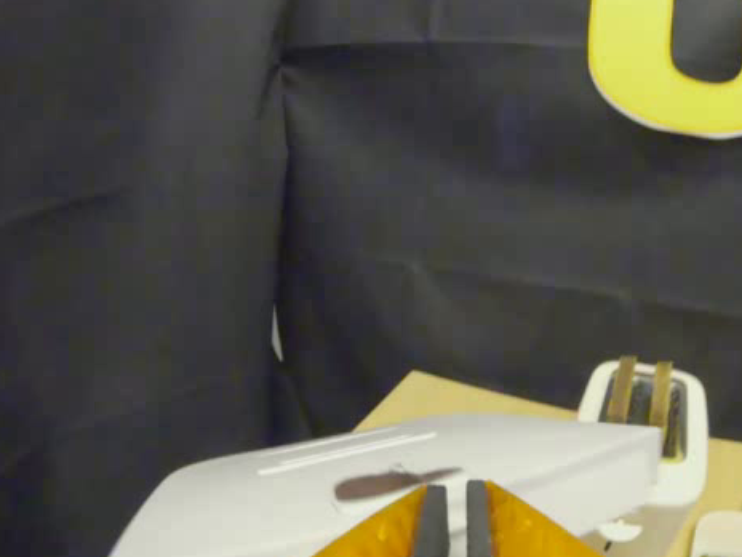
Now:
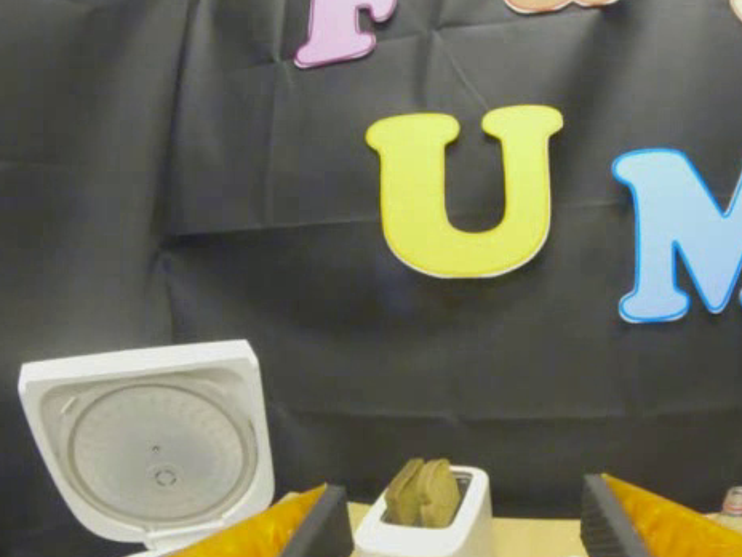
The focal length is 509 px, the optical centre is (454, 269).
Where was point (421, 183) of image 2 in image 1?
[642, 16]
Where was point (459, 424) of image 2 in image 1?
[635, 308]
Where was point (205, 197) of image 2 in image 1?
[348, 6]
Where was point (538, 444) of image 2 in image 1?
[720, 345]
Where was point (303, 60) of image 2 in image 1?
out of view
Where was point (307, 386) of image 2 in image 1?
[453, 240]
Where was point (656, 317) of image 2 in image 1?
out of view
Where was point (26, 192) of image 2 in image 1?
out of view
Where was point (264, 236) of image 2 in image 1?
[426, 58]
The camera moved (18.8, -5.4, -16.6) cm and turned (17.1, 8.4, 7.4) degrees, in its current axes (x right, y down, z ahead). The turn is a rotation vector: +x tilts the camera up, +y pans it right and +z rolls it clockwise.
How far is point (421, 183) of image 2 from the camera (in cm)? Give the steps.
Same point in image 1: (642, 16)
Lens distortion: too large to triangulate
Depth ≈ 90.2 cm
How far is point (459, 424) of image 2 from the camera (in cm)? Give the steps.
Same point in image 1: (635, 308)
Lens distortion: too large to triangulate
Depth ≈ 90.2 cm
